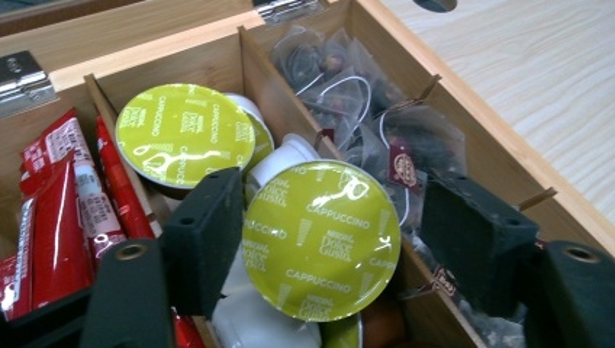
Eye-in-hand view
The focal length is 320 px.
The range from the camera to the cappuccino capsule @ 319,239 is 10.2 centimetres.
The range from the camera to the spot at pixel 189,138 is 12.6 centimetres.
The range from the camera to the spot at pixel 134,181 is 11.2 centimetres.
The range from the camera to the spot at pixel 263,171 is 14.2 centimetres.
The range from the camera to the spot at pixel 124,186 is 12.1 centimetres.
